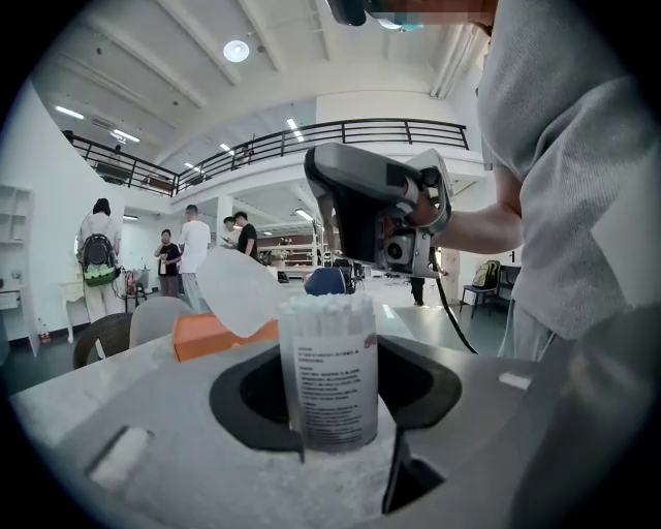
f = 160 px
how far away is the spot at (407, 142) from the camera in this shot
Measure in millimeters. 2386
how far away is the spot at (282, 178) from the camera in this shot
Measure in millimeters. 2578
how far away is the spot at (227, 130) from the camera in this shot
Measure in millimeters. 4188
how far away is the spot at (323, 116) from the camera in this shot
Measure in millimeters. 2714
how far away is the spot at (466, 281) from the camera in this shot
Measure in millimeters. 2428
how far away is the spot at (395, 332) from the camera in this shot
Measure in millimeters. 395
